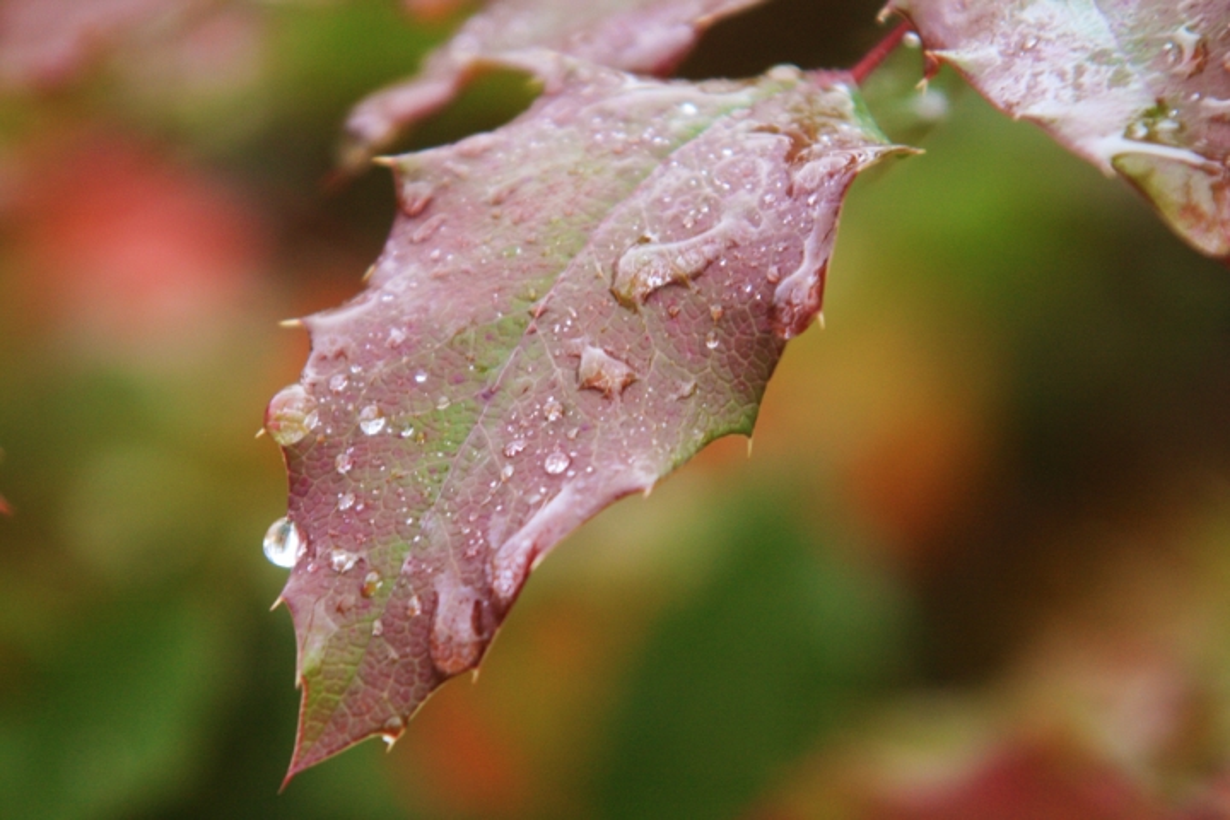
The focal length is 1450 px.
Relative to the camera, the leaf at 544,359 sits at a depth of 10 cm.
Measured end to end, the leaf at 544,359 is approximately 6 cm.
